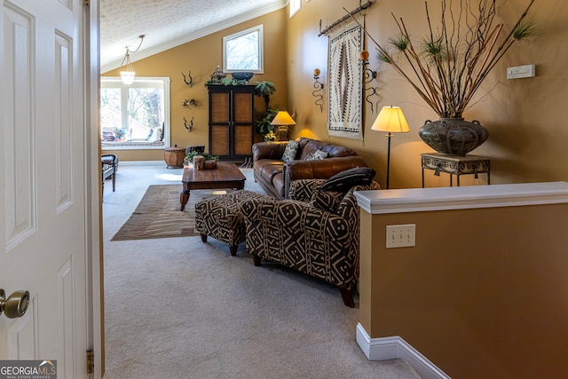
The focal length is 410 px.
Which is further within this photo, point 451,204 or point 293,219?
point 293,219

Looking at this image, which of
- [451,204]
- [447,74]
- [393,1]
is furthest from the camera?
[393,1]

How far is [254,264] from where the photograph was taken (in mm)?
3359

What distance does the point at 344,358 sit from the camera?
6.83 ft

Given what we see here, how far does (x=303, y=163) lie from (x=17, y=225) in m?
3.77

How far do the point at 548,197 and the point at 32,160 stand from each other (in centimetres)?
224

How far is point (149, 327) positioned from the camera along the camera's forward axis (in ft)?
7.76

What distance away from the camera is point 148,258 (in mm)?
3516

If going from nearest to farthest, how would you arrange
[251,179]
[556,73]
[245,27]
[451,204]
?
[451,204], [556,73], [251,179], [245,27]

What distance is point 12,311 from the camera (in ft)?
2.76

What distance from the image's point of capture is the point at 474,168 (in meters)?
2.86

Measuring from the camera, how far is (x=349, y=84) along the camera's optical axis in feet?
18.2

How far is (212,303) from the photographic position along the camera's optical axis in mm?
2680

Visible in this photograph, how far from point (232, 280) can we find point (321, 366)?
3.91 feet

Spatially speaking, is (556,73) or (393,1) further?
(393,1)

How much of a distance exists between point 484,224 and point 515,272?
32 cm

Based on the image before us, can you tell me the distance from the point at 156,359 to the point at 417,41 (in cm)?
351

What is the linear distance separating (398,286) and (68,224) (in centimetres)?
149

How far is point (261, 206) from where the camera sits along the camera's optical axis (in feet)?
9.91

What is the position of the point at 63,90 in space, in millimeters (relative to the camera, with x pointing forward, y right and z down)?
(1251, -667, -301)

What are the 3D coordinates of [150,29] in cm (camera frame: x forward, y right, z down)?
(762, -246, -294)

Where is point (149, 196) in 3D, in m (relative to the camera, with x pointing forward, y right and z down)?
(6.18, -2.01, 0.11)

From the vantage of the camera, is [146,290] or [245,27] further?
[245,27]
